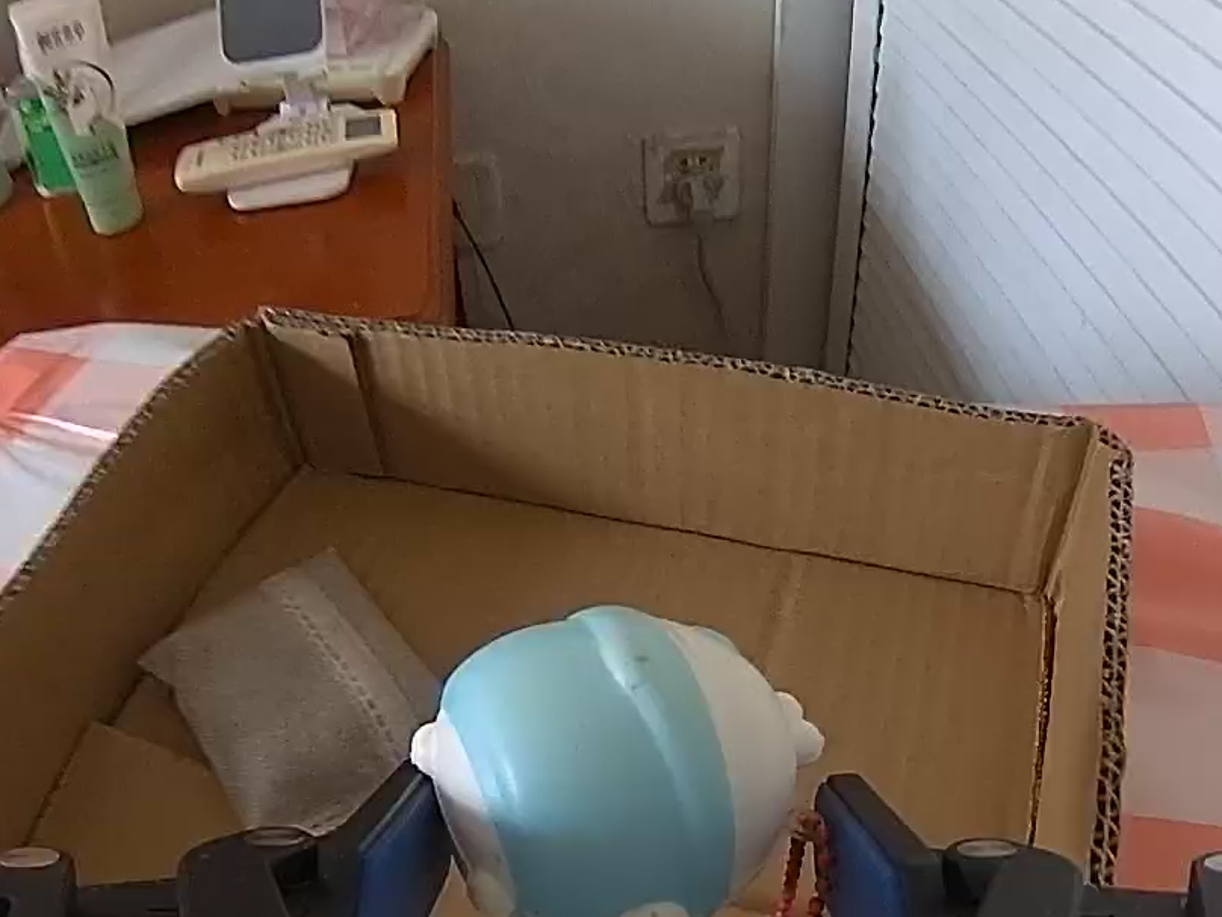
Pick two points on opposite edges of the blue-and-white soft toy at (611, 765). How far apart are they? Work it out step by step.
True size ≈ 4.3 cm
Endpoints: (481, 910), (726, 640)
Size in pixels = √((726 - 481)² + (910 - 640)²) = 365 px
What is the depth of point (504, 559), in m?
0.328
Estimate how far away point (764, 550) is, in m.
0.325
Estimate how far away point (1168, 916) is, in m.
0.085
